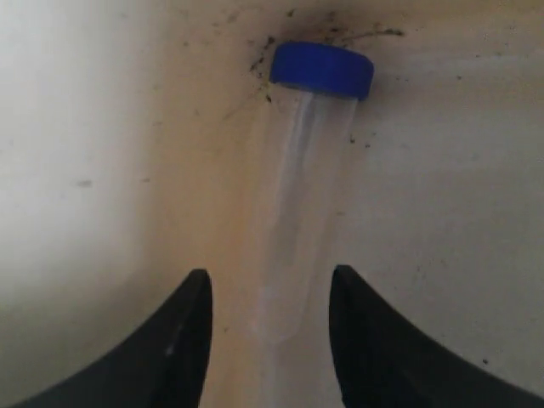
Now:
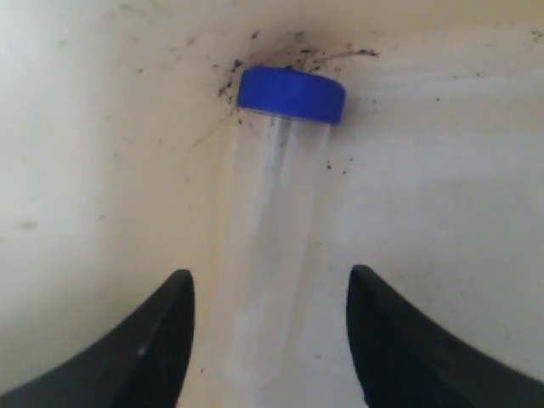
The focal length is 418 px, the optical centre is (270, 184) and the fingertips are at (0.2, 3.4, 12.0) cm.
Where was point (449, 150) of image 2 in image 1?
[467, 128]
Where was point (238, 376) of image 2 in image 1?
[259, 334]
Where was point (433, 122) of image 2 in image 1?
[452, 102]
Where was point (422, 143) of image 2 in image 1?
[441, 121]
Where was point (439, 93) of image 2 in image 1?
[460, 72]
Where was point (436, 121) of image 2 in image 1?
[455, 100]
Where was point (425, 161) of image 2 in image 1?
[444, 139]
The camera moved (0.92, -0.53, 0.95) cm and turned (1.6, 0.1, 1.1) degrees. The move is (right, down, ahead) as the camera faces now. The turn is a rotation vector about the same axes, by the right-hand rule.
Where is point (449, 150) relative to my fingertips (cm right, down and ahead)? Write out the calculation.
Match in image 1: (467, 128)
Lens distortion: small
With the camera's turn undone = (467, 128) rotated by (-1.6, -0.1, -1.1) degrees = (464, 136)
Parallax in x = 464 − 449 = 15 px
Pixels from centre = 464 − 270 = 194 px
Depth = (focal length × move right − pixels from centre × move ahead) / parallax = (418 × 0.92 − 194 × 0.95) / 15 = (384.56 − 184.3) / 15 = 200.26 / 15 = 13.4 cm
Right of the camera = (x − centre x) × depth / focal length = (449 − 270) × 13.4 / 418 = 5.7 cm
Down from the camera = (y − centre y) × depth / focal length = (150 − 184) × 13.4 / 418 = -1.1 cm
Offset = (right, down, depth) − fingertips = (5.7, -1.1, 13.4) − (0.2, 3.4, 12.0) = (5.5, -4.5, 1.4) cm
Is that point where the fingertips would close? no
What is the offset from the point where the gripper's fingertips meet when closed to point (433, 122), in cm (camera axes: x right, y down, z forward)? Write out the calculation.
Match in image 1: (452, 102)
Lens distortion: small
With the camera's turn undone = (452, 102) rotated by (-1.6, -0.1, -1.1) degrees = (449, 111)
Parallax in x = 449 − 433 = 16 px
Pixels from centre = 449 − 270 = 179 px
Depth = (focal length × move right − pixels from centre × move ahead) / parallax = (418 × 0.92 − 179 × 0.95) / 16 = (384.56 − 170.05) / 16 = 214.51 / 16 = 13.4 cm
Right of the camera = (x − centre x) × depth / focal length = (433 − 270) × 13.4 / 418 = 5.2 cm
Down from the camera = (y − centre y) × depth / focal length = (122 − 184) × 13.4 / 418 = -2.0 cm
Offset = (right, down, depth) − fingertips = (5.2, -2.0, 13.4) − (0.2, 3.4, 12.0) = (5.0, -5.4, 1.4) cm
Is that point where the fingertips would close? no
